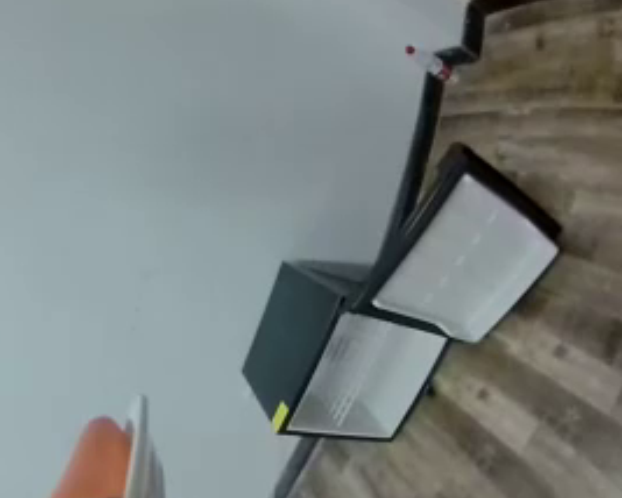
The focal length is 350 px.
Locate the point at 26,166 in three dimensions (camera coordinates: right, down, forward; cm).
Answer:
(-72.6, -26.7, 74.4)

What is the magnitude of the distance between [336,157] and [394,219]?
1.065ft

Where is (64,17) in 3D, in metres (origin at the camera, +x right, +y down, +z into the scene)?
(-0.580, -0.678, 0.742)

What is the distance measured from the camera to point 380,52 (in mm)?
1226

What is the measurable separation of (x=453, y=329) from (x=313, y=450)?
2.839ft

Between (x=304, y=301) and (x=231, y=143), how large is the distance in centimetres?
49.4

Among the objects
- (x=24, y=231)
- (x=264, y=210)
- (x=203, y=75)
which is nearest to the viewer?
(x=24, y=231)

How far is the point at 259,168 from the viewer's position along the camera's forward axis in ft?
3.547

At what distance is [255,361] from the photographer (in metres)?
1.107

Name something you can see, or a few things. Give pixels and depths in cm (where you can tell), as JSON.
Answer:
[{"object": "food", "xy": [85, 471]}, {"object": "fridge", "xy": [343, 345], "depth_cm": 114.2}]

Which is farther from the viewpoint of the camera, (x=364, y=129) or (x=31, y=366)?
(x=364, y=129)

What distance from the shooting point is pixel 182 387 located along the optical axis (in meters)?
1.087

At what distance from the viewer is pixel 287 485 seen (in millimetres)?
1423

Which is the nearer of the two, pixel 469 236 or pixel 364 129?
pixel 469 236

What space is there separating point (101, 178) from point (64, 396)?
73.6 centimetres

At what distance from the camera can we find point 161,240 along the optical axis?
970 mm

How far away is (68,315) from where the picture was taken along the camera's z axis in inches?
33.75

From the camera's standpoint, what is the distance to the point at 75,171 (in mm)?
817
